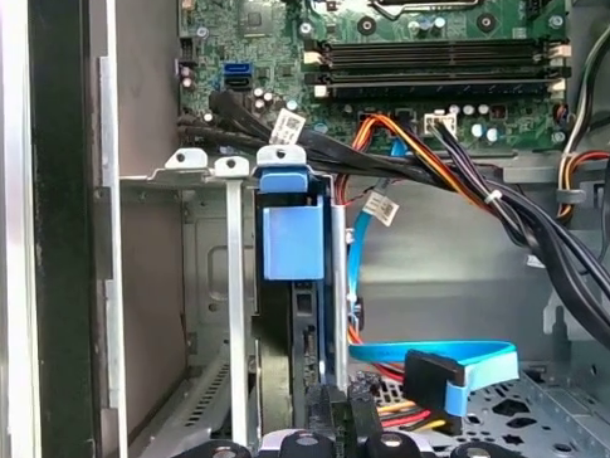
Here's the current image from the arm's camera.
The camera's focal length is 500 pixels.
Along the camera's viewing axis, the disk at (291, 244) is 7.0 in out.
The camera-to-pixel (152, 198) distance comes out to 10.7 in.
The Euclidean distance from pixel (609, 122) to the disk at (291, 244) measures 10.0 in.
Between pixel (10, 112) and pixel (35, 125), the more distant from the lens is pixel (10, 112).
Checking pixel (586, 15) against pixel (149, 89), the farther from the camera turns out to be pixel (586, 15).
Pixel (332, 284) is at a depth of 7.5 in.
